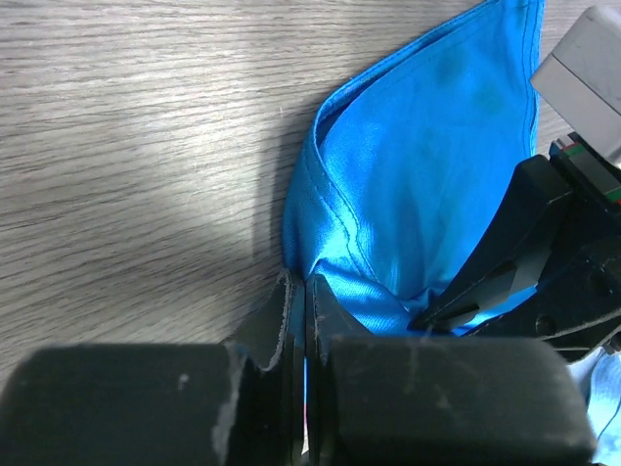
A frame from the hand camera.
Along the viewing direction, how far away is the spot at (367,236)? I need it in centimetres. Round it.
17 cm.

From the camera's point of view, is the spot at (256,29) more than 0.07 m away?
Yes.

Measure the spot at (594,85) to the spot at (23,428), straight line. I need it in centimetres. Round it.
13 cm.

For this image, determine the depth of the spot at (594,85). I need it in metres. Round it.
0.10 m.

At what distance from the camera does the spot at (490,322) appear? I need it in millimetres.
176 mm.

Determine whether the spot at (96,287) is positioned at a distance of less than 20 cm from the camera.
Yes.

